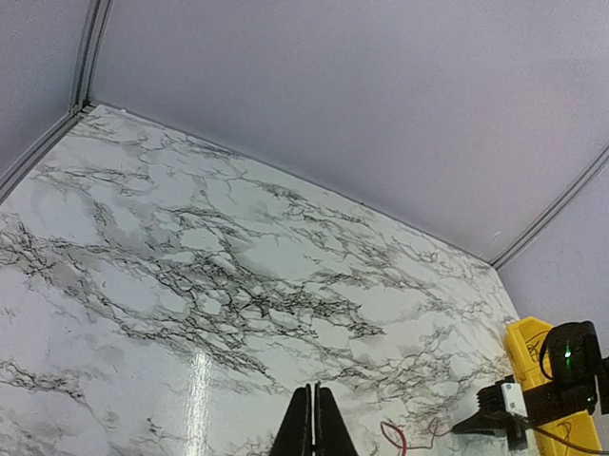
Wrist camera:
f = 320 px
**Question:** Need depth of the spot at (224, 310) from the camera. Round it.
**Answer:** 35 cm

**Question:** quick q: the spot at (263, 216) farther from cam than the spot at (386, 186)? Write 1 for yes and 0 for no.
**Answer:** 0

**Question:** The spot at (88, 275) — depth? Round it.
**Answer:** 28 cm

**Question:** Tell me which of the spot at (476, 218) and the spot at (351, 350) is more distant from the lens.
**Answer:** The spot at (476, 218)

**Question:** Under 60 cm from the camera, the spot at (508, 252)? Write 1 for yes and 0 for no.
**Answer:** 0

